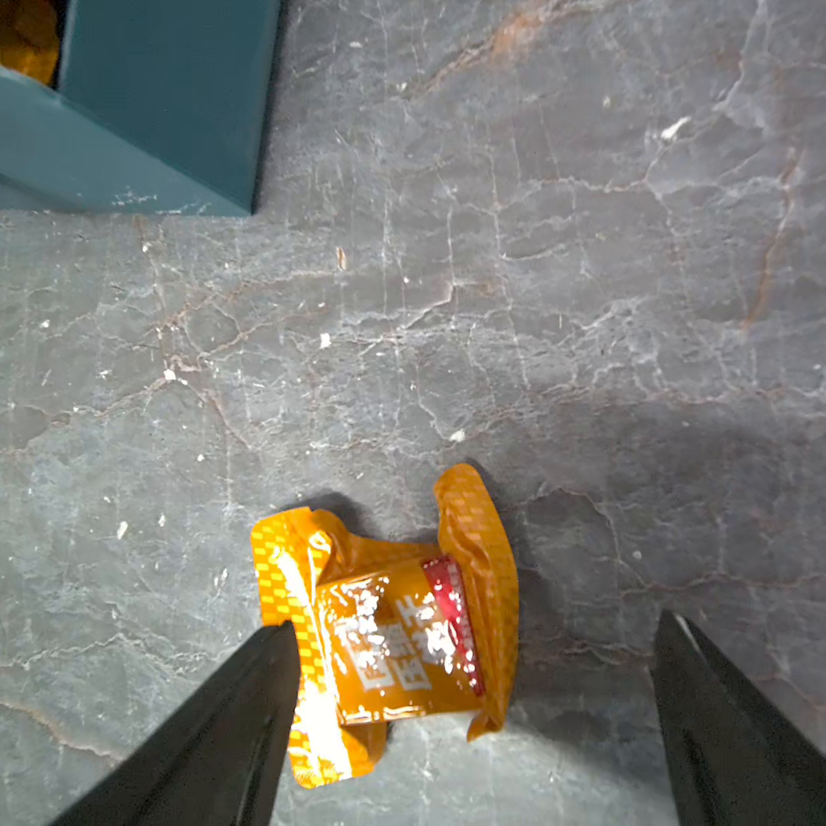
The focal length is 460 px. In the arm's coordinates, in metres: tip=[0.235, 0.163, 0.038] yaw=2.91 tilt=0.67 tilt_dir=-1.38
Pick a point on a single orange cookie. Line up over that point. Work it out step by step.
Single orange cookie: pixel (397, 622)
Where the gripper would land: (487, 641)
Error right in the picture ≈ -0.022 m
Error up in the picture ≈ 0.003 m
Picture right, in the arm's axes = (cos(yaw), sin(yaw)) = (cos(2.91), sin(2.91)) = (-0.973, 0.230)
Picture up, in the arm's axes = (-sin(yaw), cos(yaw)) = (-0.230, -0.973)
Move = error right × picture right + error up × picture up = -0.022 × (-0.973, 0.230) + 0.003 × (-0.230, -0.973) = (0.021, -0.008) m
Goal = tip + move = (0.235, 0.163) + (0.021, -0.008) = (0.256, 0.155) m
Distance to move = √(0.021² + (-0.008)²) = 0.022 m
Lined up before moving (within 0.02 m)? 0.022 ≥ 0.02, so no
